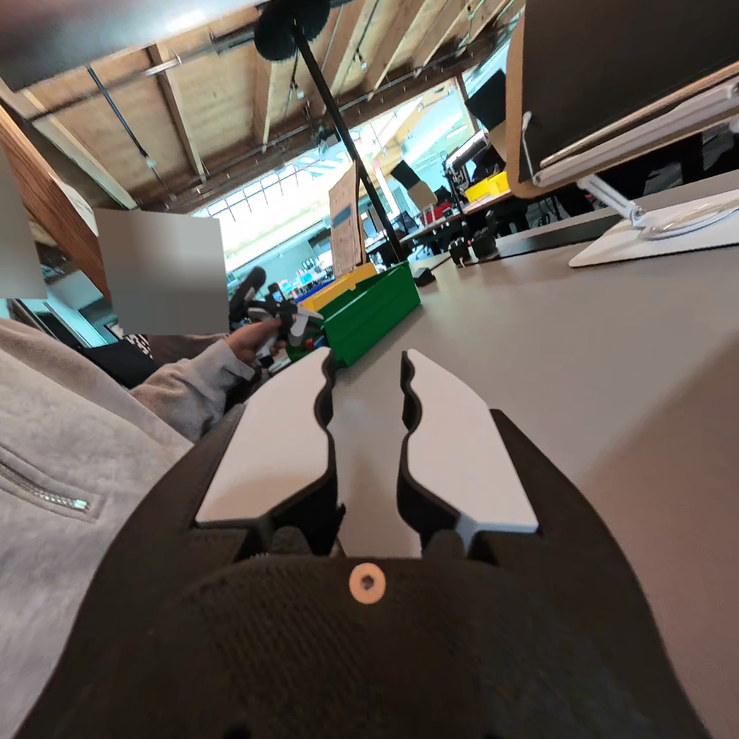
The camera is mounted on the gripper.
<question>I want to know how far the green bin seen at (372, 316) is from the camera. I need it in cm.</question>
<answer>63.9 centimeters.</answer>
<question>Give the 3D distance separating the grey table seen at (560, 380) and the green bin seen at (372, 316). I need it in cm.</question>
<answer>41.3 centimeters.</answer>
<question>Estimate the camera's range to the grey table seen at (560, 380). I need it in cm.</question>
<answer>28.1 centimeters.</answer>
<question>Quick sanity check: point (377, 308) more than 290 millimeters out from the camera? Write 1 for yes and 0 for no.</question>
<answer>1</answer>
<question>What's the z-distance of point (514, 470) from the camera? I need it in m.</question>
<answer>0.076 meters.</answer>
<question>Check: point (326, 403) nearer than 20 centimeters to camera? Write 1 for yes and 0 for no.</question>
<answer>1</answer>
